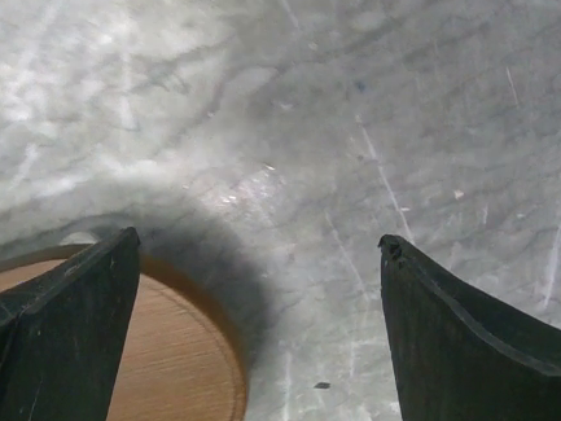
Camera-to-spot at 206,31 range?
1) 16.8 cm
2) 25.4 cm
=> 1) 16.8 cm
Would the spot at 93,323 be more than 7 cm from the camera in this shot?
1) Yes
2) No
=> 1) Yes
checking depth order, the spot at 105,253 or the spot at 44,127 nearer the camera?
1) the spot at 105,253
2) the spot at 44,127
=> 1) the spot at 105,253
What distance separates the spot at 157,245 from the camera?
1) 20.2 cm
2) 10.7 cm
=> 1) 20.2 cm
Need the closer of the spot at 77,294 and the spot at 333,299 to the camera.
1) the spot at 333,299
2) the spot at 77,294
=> 2) the spot at 77,294
